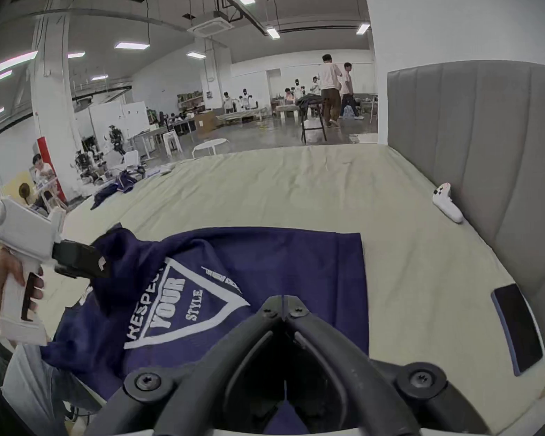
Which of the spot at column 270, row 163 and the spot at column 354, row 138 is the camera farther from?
The spot at column 354, row 138
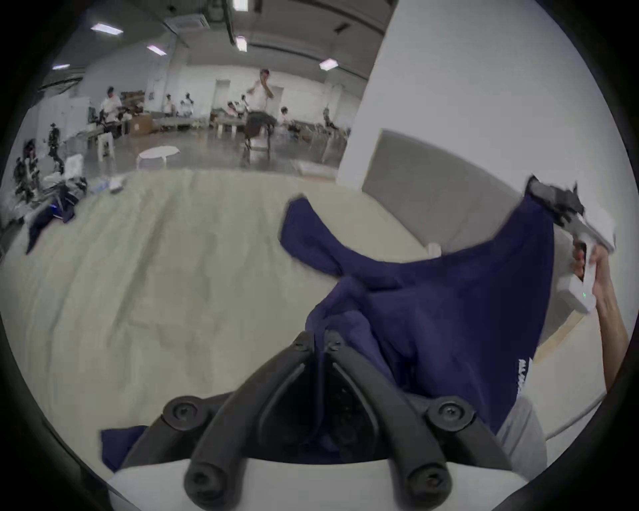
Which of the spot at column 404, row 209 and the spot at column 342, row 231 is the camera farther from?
The spot at column 404, row 209
